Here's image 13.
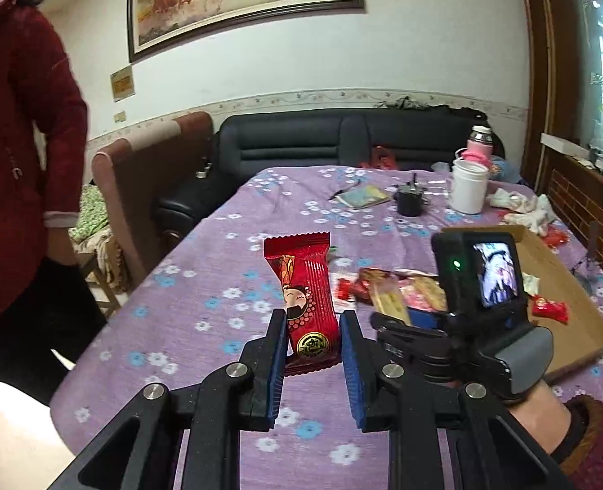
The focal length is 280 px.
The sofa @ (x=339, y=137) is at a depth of 1.54 meters.
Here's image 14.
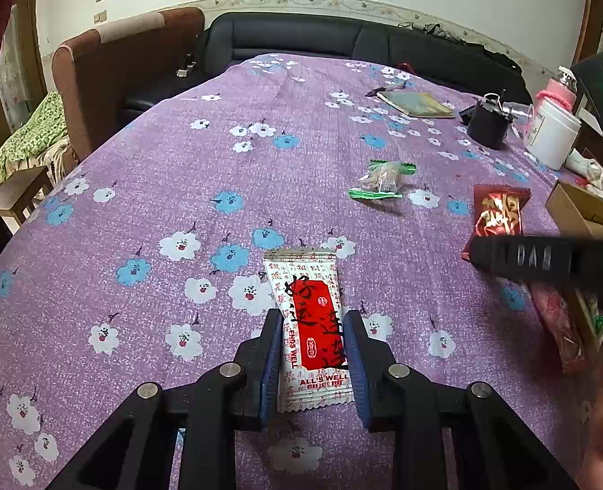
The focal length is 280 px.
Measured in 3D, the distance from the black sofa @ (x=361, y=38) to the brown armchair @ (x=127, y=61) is 1.11 meters.
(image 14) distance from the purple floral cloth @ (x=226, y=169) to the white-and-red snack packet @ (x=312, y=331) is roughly 0.15 meters
